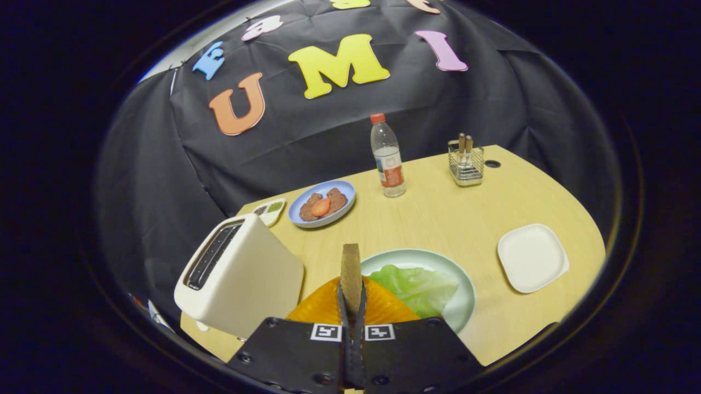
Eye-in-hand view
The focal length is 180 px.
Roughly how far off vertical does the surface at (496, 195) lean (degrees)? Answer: 90
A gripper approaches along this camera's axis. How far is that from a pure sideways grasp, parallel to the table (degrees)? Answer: 30
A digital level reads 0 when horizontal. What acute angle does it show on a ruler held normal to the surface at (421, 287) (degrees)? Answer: 81
